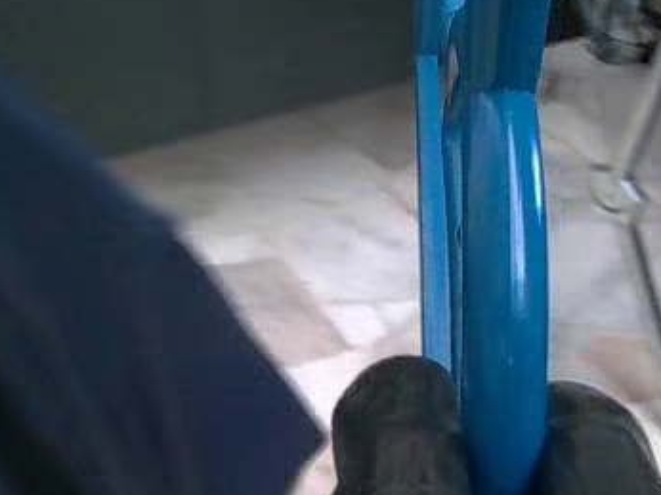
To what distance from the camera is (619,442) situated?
0.07 m

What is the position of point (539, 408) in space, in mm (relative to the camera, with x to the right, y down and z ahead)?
(20, 16, 73)

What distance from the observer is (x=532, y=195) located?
0.08 m

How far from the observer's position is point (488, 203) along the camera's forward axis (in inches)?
3.06

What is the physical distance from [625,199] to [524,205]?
33.83 inches

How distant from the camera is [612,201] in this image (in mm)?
884

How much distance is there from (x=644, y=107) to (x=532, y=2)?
31.93 inches

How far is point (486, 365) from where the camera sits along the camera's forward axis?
0.240 feet

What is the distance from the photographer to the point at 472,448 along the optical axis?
7.4 centimetres

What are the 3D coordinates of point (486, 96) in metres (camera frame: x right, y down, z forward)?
(0.016, -0.016, 0.082)

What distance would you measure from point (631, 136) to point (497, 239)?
0.83m

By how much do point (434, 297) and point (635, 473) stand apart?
69mm

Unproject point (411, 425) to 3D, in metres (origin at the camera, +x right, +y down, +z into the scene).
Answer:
(0.008, 0.018, 0.075)

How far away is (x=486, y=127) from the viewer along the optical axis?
80 millimetres

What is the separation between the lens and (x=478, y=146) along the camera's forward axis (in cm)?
8.0

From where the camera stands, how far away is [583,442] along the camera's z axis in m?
0.07
